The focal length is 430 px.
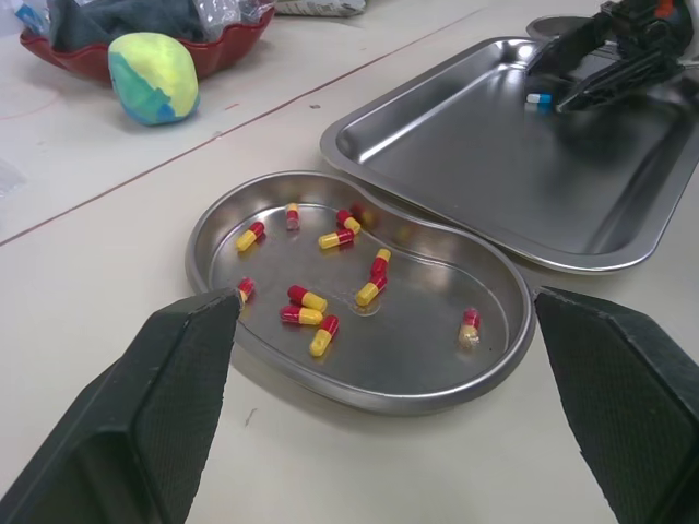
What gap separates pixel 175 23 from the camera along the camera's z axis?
0.381 meters

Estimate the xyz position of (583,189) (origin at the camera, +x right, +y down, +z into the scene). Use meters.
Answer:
(0.153, -0.050, 0.282)

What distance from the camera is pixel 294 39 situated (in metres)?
0.494

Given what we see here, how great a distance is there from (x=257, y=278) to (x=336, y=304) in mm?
46

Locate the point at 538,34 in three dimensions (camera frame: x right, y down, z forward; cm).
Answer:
(20.8, -25.7, 47.2)

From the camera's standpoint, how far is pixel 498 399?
0.572 ft

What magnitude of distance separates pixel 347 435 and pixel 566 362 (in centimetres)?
10.1

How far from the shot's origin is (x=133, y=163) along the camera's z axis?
30.7cm

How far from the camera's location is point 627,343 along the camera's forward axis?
6.7 centimetres

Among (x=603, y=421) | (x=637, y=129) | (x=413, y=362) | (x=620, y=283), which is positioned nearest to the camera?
(x=603, y=421)

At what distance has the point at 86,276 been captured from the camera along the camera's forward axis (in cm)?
22.5

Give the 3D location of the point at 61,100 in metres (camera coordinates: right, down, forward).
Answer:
(-0.265, -0.149, 0.383)

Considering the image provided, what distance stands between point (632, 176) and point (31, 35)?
0.504 m

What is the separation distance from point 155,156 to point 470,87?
0.282 m

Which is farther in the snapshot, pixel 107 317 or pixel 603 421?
pixel 107 317

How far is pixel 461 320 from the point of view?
205 mm

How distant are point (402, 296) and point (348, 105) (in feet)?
0.721

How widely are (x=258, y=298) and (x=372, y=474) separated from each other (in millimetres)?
103

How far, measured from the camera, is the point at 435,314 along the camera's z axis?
0.686 ft

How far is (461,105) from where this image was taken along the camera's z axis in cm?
37.4

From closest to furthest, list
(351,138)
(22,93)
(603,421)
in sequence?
(603,421)
(351,138)
(22,93)

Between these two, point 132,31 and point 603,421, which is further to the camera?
point 132,31

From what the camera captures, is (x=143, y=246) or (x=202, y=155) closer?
(x=143, y=246)
